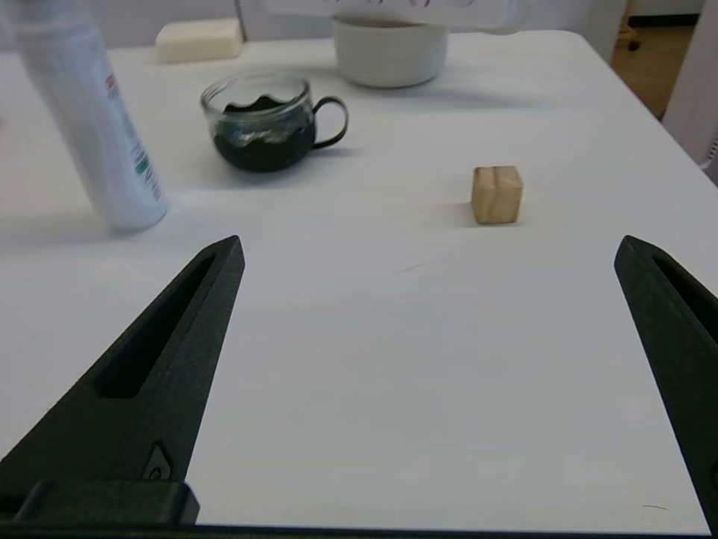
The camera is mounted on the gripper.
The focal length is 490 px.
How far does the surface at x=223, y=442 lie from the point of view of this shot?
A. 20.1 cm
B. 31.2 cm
A
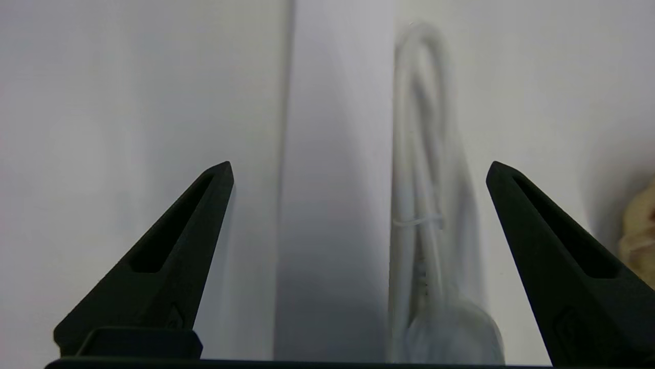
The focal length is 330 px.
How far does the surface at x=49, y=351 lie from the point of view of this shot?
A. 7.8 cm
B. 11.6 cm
B
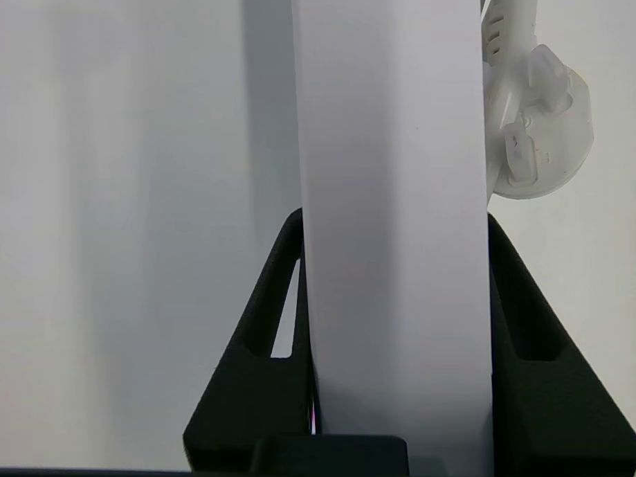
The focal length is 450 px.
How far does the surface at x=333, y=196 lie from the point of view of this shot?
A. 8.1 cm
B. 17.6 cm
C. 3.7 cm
A
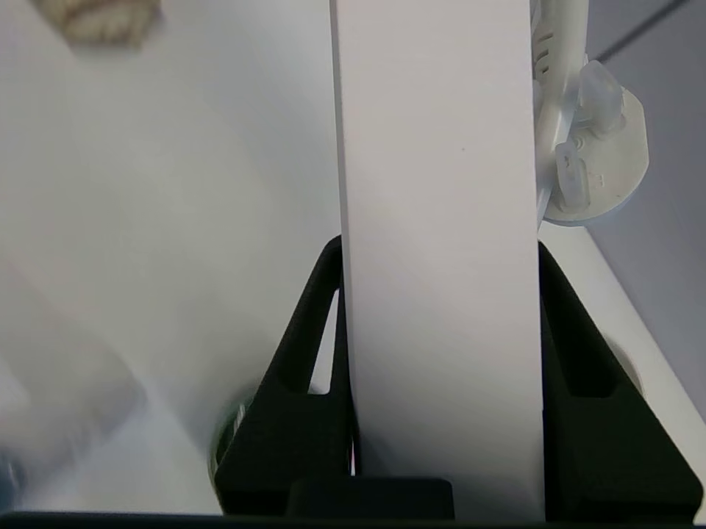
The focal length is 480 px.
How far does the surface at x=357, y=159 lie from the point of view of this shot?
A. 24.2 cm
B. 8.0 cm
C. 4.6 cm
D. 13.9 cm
B
